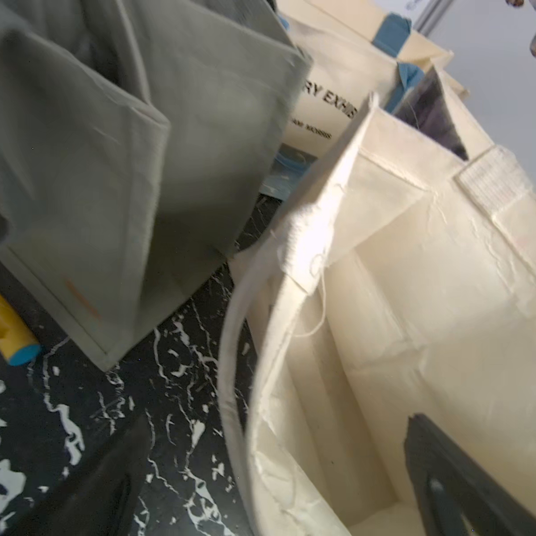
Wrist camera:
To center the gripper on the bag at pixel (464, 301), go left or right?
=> right
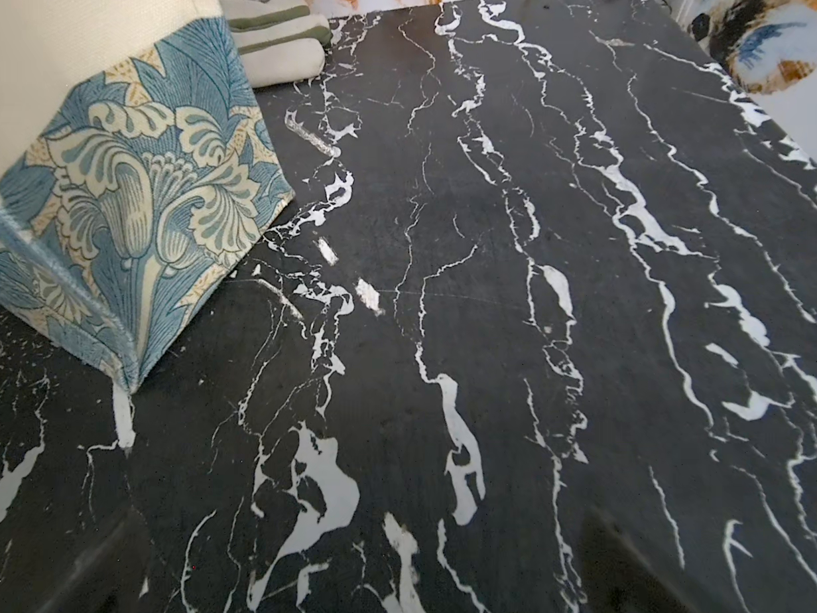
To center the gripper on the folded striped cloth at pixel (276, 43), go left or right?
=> left
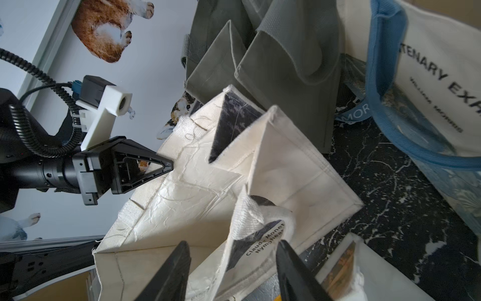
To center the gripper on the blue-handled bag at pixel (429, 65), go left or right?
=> right
